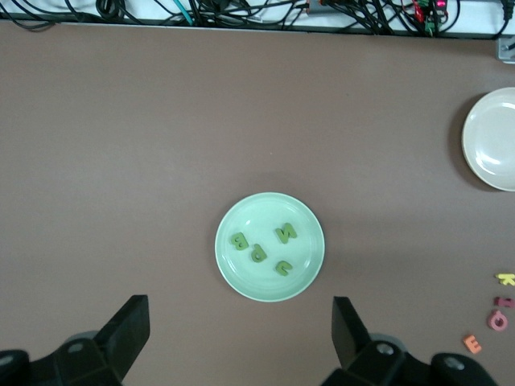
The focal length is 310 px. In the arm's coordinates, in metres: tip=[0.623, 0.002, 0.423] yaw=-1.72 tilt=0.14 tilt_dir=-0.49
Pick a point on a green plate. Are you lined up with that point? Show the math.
Green plate: pixel (269, 241)
Going straight down, the gripper lands at: (245, 239)
Error right in the picture: about 0.045 m
Error up in the picture: about -0.006 m
Picture right, in the arm's axes = (cos(yaw), sin(yaw)) = (cos(-1.72), sin(-1.72)) = (-0.149, -0.989)
Picture up, in the arm's axes = (-sin(yaw), cos(yaw)) = (0.989, -0.149)
Move = error right * picture right + error up * picture up = 0.045 * (-0.149, -0.989) + (-0.006) * (0.989, -0.149) = (-0.013, -0.044) m
Target = tip + move = (0.623, 0.002) + (-0.013, -0.044) = (0.610, -0.042) m
Length of the move = sqrt((-0.013)^2 + (-0.044)^2) = 0.046 m
Lined up (within 0.02 m)? 0.046 >= 0.02, so no
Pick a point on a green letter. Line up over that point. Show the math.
Green letter: pixel (288, 232)
Going straight down, the gripper lands at: (245, 239)
Error right in the picture: about 0.082 m
Error up in the picture: about 0.009 m
Picture right, in the arm's axes = (cos(yaw), sin(yaw)) = (cos(-1.72), sin(-1.72)) = (-0.149, -0.989)
Picture up, in the arm's axes = (-sin(yaw), cos(yaw)) = (0.989, -0.149)
Move = error right * picture right + error up * picture up = 0.082 * (-0.149, -0.989) + 0.009 * (0.989, -0.149) = (-0.003, -0.082) m
Target = tip + move = (0.623, 0.002) + (-0.003, -0.082) = (0.620, -0.080) m
Length of the move = sqrt((-0.003)^2 + (-0.082)^2) = 0.082 m
Already lined up (within 0.02 m)? 0.082 >= 0.02, so no
